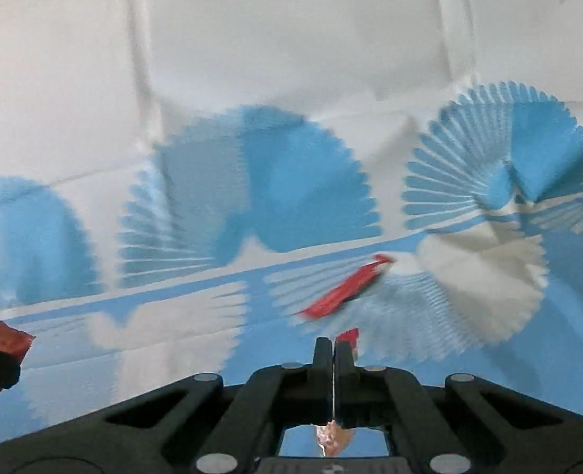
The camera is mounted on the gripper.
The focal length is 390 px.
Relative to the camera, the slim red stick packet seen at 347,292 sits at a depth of 0.352 meters.
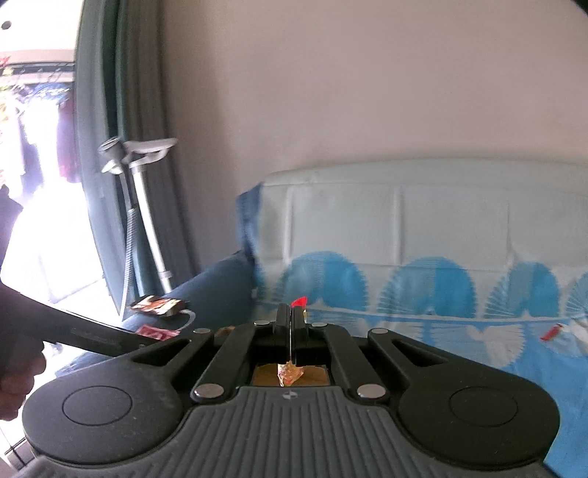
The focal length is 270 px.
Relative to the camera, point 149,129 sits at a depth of 0.968 meters.
